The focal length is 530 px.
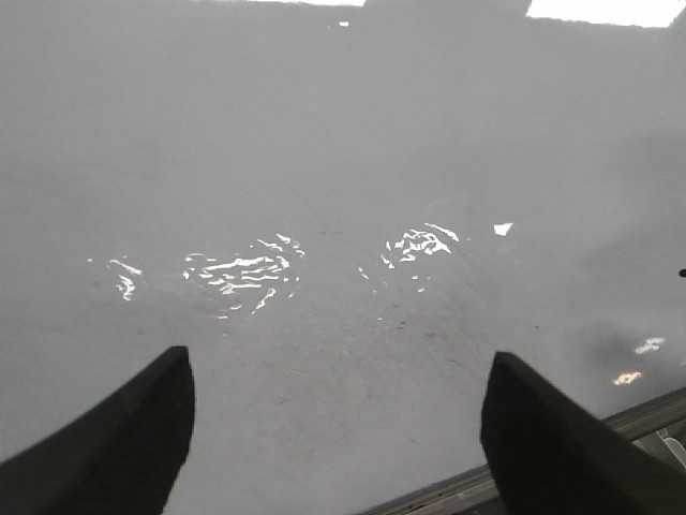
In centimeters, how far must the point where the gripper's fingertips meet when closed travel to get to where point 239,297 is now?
12.2

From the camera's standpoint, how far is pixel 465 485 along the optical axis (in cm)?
28.0

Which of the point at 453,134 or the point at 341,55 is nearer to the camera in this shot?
the point at 341,55

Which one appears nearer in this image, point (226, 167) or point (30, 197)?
point (30, 197)

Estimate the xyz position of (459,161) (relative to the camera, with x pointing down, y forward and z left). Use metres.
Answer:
(-0.040, 0.281, -0.061)

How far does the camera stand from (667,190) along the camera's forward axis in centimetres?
35.8

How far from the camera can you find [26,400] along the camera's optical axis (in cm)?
19.5

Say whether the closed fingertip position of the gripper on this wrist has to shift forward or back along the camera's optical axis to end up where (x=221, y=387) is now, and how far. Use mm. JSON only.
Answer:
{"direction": "forward", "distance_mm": 109}

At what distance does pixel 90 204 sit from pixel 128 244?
0.020 m

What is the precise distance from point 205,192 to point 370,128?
8.6 cm

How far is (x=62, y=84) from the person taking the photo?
0.201m

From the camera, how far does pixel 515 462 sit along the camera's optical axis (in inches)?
3.91

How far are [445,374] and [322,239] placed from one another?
0.324ft

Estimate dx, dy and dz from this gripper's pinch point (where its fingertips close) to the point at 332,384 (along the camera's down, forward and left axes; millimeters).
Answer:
(36, 131, 5)

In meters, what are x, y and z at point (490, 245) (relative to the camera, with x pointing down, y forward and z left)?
(0.005, 0.290, -0.080)

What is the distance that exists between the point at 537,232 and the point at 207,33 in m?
0.205

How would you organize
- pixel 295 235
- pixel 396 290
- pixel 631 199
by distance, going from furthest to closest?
pixel 631 199 → pixel 396 290 → pixel 295 235

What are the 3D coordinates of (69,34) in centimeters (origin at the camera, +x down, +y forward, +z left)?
(-7.6, 20.2, 10.4)

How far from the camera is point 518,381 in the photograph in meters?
0.099

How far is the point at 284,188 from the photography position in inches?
9.41

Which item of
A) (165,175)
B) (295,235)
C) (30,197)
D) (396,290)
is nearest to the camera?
(30,197)

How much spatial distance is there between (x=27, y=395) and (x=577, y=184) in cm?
29.9

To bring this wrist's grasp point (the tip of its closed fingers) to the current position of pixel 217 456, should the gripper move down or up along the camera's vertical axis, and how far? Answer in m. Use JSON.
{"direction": "down", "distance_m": 0.060}

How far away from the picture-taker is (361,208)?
25.5cm

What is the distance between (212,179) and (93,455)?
0.164 meters

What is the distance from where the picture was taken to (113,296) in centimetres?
20.8
